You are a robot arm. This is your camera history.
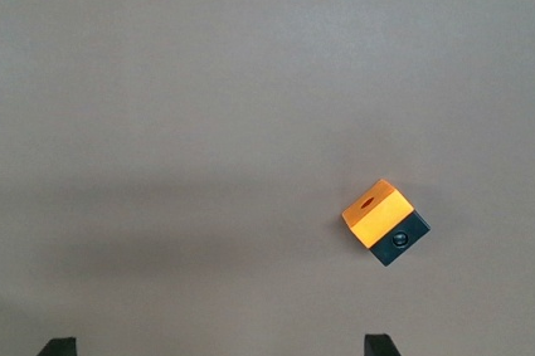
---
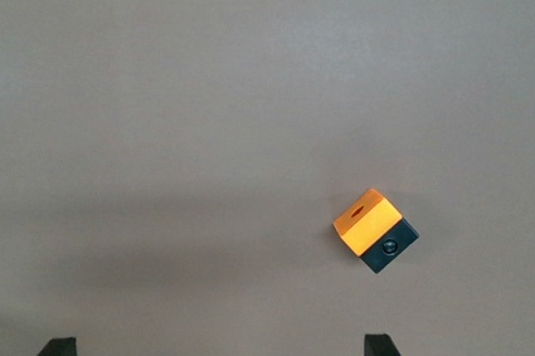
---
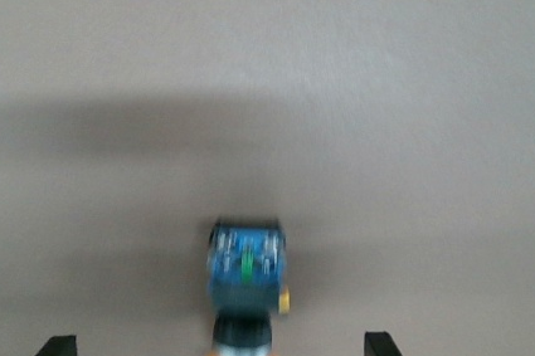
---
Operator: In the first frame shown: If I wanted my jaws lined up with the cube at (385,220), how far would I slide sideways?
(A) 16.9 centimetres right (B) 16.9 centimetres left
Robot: (A)
